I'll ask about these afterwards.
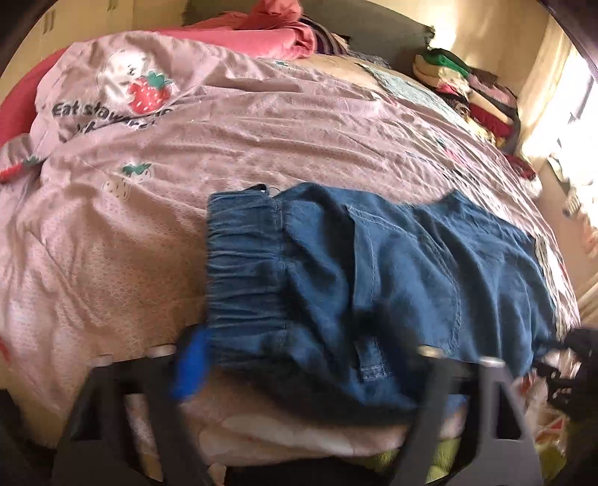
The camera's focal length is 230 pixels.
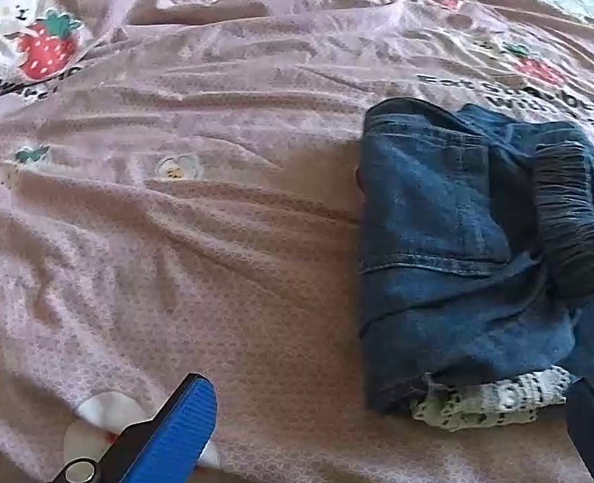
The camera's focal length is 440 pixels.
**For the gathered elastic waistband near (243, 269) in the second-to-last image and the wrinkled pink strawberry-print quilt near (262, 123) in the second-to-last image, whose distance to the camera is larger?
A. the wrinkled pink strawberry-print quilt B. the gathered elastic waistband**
A

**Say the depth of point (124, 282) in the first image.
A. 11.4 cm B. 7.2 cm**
A

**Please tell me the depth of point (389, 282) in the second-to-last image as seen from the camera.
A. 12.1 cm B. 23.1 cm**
A

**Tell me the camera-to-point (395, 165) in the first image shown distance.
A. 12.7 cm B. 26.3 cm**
B

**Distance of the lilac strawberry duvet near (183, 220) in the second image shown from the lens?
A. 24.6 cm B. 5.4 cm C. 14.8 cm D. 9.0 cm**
A

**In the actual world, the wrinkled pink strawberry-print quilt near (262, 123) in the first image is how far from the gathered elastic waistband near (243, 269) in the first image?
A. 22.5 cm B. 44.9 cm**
A

